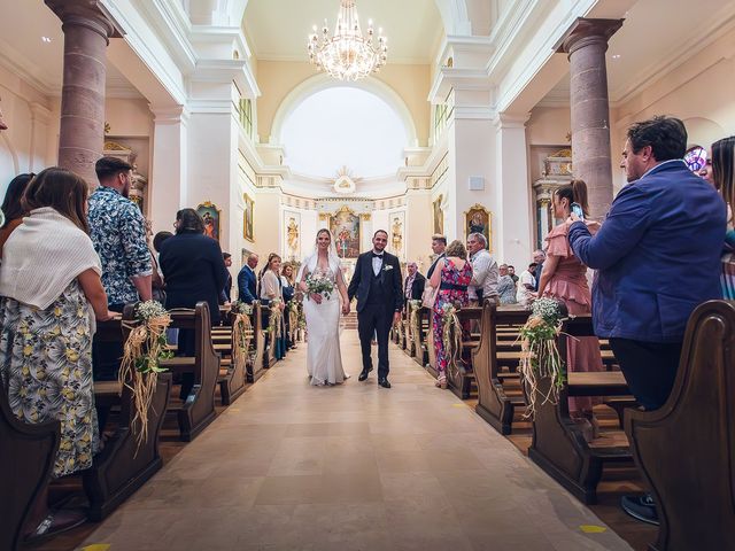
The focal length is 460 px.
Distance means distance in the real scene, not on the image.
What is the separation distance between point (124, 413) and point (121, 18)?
24.7ft

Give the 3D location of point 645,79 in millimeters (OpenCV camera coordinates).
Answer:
(6665, -4686, 11039)

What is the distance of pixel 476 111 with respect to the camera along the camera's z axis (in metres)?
11.5

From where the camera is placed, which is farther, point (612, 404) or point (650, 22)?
point (650, 22)

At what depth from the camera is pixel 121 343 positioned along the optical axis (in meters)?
3.09

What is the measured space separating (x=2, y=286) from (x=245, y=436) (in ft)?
6.74

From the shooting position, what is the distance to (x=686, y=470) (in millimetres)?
1748

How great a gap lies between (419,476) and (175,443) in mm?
1861

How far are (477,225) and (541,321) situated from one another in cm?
884

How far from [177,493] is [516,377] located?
3.95 metres

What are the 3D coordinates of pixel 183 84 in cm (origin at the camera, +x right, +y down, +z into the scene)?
(-439, -455, 1098)

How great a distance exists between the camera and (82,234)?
216cm

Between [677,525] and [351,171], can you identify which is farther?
[351,171]

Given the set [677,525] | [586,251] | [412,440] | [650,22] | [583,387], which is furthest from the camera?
[650,22]

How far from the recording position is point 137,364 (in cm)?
258

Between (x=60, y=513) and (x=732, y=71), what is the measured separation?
11451 mm

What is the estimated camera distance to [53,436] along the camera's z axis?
6.55ft

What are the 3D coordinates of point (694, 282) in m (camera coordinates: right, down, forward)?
(1.34, 0.03, 1.89)

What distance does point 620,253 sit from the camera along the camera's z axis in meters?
1.99

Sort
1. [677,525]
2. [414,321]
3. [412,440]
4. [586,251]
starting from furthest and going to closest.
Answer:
1. [414,321]
2. [412,440]
3. [586,251]
4. [677,525]

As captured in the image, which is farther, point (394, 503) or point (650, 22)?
point (650, 22)

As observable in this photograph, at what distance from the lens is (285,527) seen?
2164 mm

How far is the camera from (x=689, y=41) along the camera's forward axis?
9.50m
